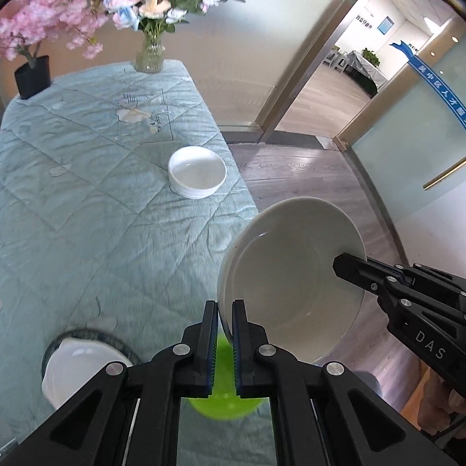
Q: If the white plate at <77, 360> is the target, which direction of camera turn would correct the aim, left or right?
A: left
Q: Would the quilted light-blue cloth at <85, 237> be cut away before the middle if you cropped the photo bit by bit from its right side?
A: no
